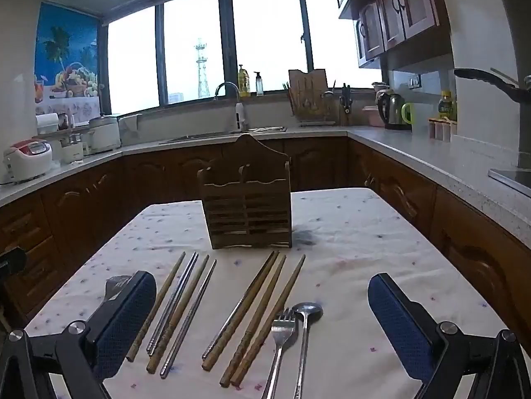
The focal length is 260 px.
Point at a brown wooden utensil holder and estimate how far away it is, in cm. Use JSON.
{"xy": [244, 187], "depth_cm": 38.1}
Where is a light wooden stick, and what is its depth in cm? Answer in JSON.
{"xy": [242, 371], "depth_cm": 19.8}
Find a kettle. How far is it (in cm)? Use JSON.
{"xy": [389, 103], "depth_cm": 136.5}
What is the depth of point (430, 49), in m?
0.910
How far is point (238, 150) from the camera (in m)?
0.430
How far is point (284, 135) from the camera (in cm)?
136.1
